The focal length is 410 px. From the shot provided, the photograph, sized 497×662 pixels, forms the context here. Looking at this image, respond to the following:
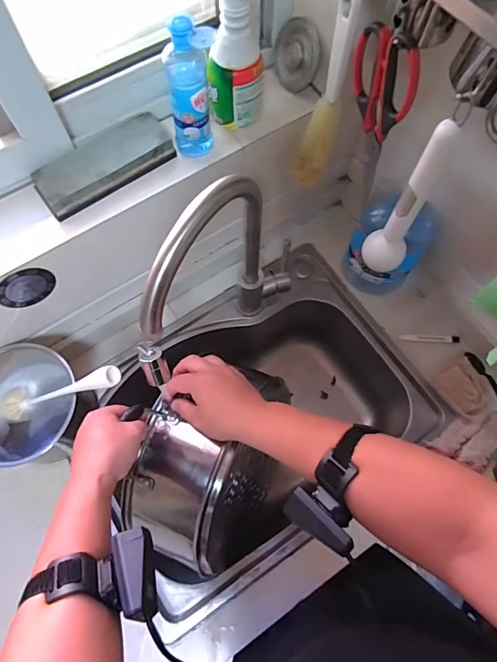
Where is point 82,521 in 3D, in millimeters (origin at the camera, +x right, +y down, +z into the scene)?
(-156, 180, 379)

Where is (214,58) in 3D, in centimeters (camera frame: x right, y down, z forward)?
(-4.2, -33.4, 51.8)

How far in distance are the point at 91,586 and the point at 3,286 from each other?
386 millimetres

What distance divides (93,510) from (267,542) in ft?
1.139

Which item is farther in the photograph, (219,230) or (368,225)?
(219,230)

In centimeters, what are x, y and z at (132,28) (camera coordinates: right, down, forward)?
(-15.4, -40.1, 55.8)

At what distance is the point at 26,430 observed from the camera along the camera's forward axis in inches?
25.21

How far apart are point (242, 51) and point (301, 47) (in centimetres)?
12.7

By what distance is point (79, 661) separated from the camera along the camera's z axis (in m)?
0.288

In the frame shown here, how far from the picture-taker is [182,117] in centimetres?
51.8

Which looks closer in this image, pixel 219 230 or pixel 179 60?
pixel 179 60

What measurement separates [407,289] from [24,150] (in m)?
0.688

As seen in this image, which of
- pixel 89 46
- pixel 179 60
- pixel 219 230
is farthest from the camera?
pixel 219 230

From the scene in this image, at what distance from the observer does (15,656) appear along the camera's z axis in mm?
282

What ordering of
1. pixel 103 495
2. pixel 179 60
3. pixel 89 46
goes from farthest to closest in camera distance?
pixel 89 46, pixel 179 60, pixel 103 495

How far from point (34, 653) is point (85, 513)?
11.6 cm

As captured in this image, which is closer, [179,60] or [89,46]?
[179,60]

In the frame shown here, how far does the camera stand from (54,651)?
287mm

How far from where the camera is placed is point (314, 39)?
22.65 inches

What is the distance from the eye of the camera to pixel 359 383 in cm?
87.2

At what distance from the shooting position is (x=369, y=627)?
1.304ft

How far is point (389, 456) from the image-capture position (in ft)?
1.198

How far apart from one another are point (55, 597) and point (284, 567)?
0.390 meters
